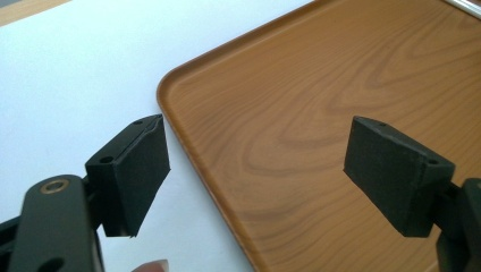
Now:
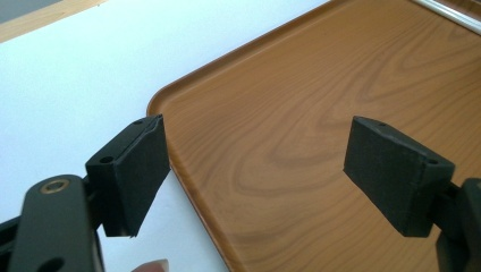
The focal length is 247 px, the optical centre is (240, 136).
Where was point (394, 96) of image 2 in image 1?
[403, 83]
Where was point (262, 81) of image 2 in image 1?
[272, 65]
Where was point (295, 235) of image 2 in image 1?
[304, 213]
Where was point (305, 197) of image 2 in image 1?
[314, 178]
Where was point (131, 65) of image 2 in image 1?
[139, 47]
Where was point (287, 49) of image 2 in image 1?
[297, 35]
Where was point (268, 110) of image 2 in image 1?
[277, 93]
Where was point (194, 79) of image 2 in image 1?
[204, 62]
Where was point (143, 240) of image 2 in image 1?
[153, 216]
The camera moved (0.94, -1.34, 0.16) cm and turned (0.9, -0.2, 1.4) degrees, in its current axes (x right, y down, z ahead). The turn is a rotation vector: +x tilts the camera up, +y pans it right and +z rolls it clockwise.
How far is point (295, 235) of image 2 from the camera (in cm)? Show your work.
In image 1: (304, 213)
Lens distortion: small
Corrected for the turn = (304, 213) rotated by (-0.9, 0.2, -1.4) degrees = (307, 216)
Parallax in y = 216 - 235 = -19 px
Pixels from centre = 216 - 136 = 80 px
Depth = (focal length · move down - pixels from centre · move ahead) / parallax = (247 · (-1.34) - 80 · 0.16) / (-19) = (-330.98 - 12.8) / (-19) = -343.78 / (-19) = 18.1 cm
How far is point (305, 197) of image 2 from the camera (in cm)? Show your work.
In image 1: (314, 178)
Lens distortion: small
Corrected for the turn = (314, 178) rotated by (-0.9, 0.2, -1.4) degrees = (316, 180)
Parallax in y = 180 - 197 = -17 px
Pixels from centre = 180 - 136 = 44 px
Depth = (focal length · move down - pixels from centre · move ahead) / parallax = (247 · (-1.34) - 44 · 0.16) / (-17) = (-330.98 - 7.04) / (-17) = -338.02 / (-17) = 19.9 cm
